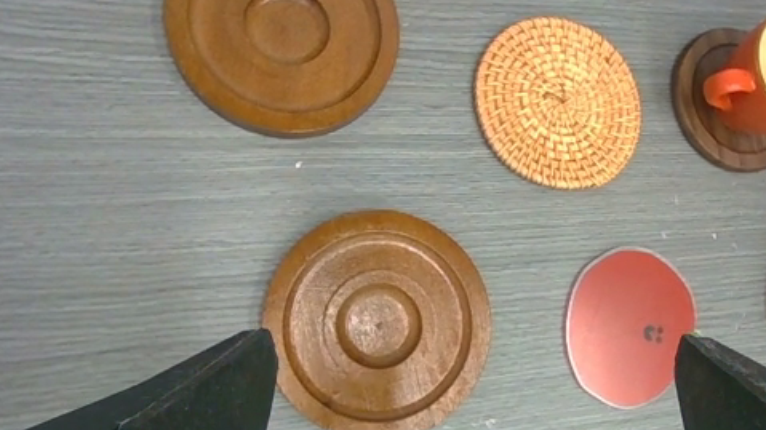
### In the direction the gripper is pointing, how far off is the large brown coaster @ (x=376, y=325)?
Still 10.7 centimeters.

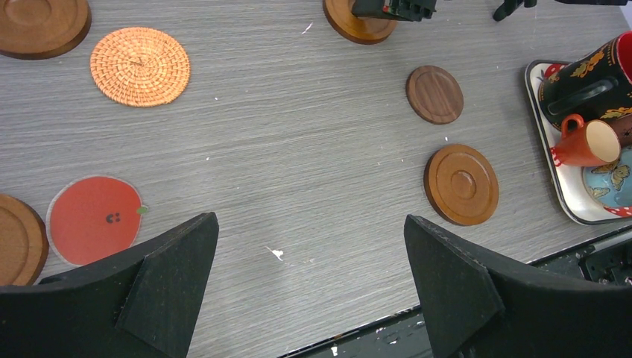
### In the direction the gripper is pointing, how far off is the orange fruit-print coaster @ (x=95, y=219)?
Still 8.6 centimeters.

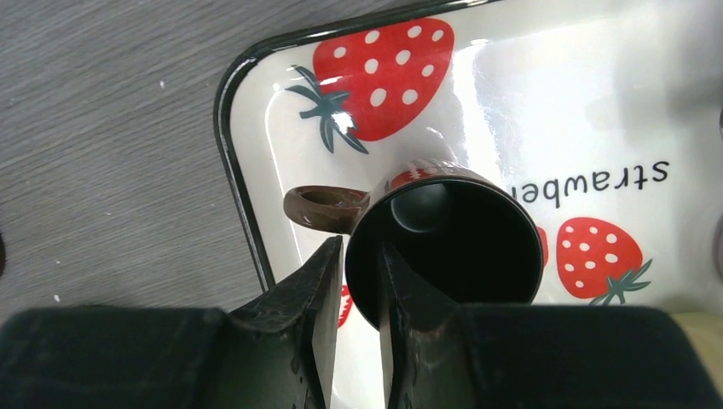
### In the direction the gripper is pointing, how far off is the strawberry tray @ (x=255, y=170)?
Still 6.1 centimeters.

